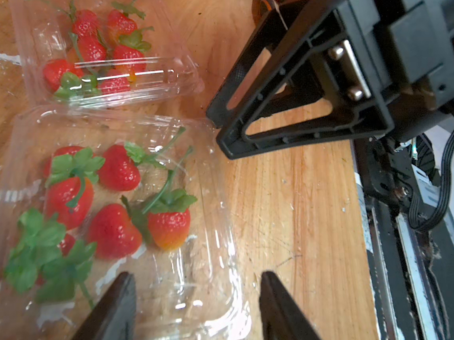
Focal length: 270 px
Is the container at pixel [146, 70] beyond where the jaws end up after a 0.3 meters advance along their pointing direction?
(A) Yes (B) No
(B)
Is the glossy red strawberry at pixel [112, 231] beyond where the jaws end up after a 0.08 meters advance along their pointing direction?
(A) Yes (B) No
(B)
Quick one: in the hand's frame, is the container at pixel [146, 70] up or down from the tool line, and how far?
(A) down 0.040 meters (B) up 0.040 meters
(B)
